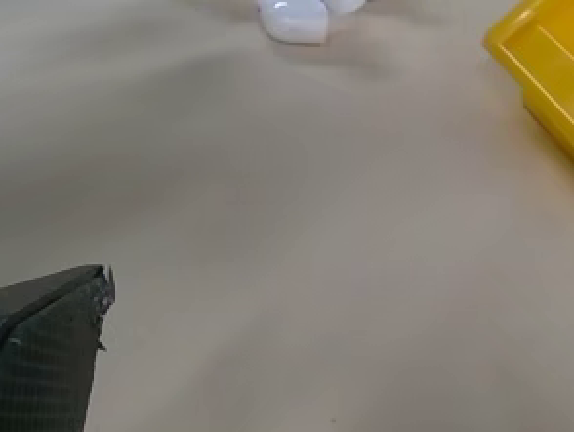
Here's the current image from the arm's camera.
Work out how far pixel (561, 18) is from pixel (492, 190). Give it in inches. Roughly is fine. 4 in
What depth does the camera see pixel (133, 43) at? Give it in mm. 370 mm
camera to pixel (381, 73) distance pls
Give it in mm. 383 mm
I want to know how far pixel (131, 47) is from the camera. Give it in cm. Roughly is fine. 37 cm
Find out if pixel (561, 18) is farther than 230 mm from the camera yes
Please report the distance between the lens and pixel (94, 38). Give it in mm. 368 mm
